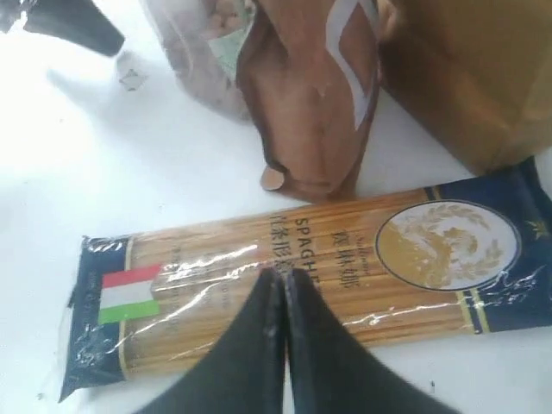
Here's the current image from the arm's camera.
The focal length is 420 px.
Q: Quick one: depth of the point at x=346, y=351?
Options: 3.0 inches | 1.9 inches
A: 3.0 inches
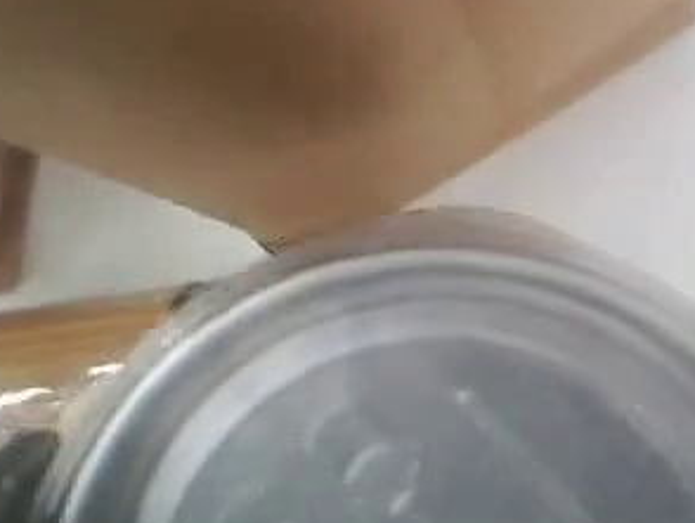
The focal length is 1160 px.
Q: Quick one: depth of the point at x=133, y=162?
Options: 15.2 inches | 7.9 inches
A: 7.9 inches
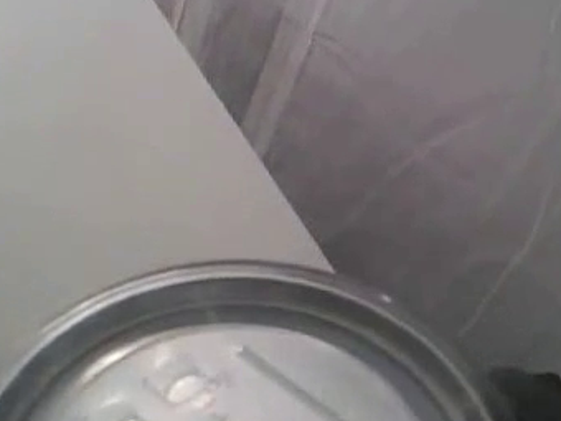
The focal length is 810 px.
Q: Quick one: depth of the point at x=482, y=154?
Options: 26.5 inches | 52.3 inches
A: 26.5 inches
